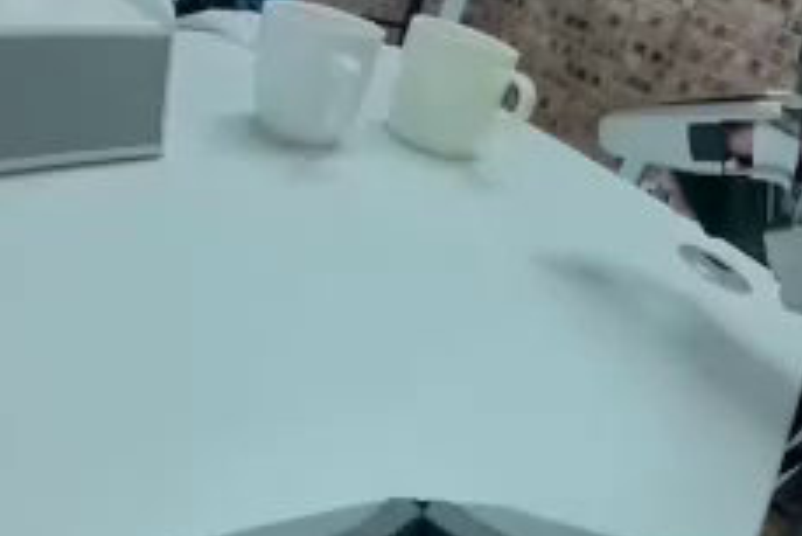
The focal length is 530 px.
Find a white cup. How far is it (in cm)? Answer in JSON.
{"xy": [320, 54], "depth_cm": 30.7}
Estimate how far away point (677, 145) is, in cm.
24.6
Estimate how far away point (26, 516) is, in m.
0.102
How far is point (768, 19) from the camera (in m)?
1.548
